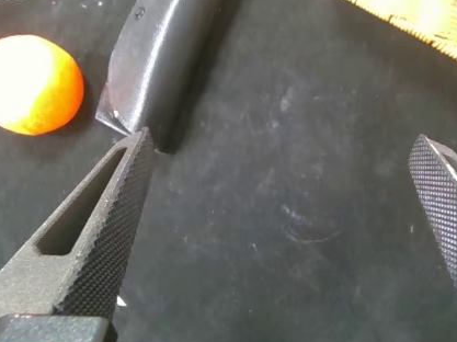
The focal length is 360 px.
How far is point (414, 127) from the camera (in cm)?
22.7
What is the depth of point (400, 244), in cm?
21.5
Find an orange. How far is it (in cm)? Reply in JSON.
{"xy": [27, 86], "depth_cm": 25.2}
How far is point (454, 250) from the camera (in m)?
0.098
